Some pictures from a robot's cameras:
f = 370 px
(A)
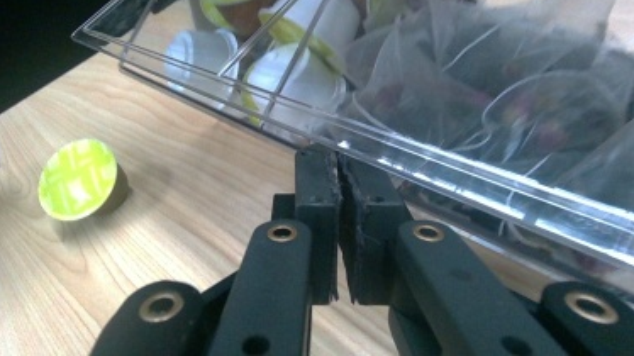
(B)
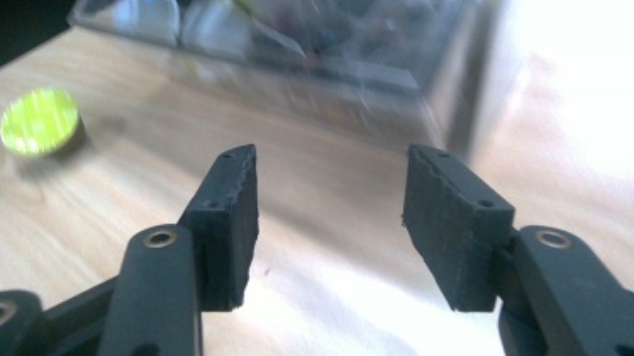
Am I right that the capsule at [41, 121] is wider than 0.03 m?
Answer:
yes
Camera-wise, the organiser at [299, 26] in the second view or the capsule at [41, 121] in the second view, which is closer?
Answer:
Looks like the organiser.
